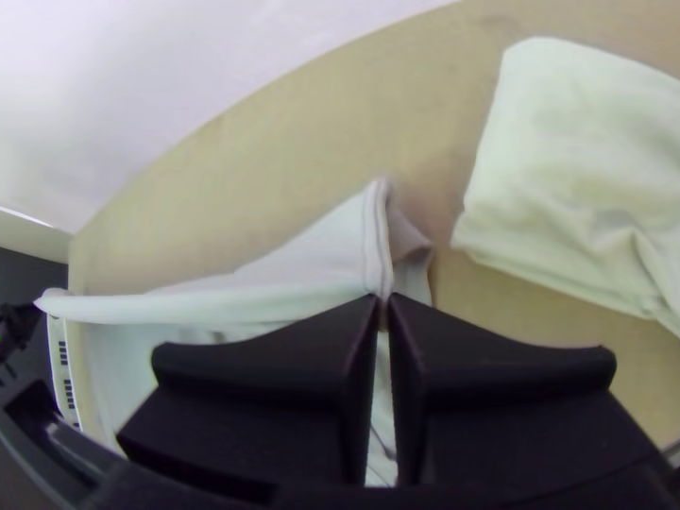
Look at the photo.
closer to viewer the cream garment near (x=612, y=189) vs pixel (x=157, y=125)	The cream garment near (x=612, y=189)
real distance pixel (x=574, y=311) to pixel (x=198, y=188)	34 cm
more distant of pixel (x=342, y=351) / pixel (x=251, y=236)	Pixel (x=251, y=236)
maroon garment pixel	Not in the image
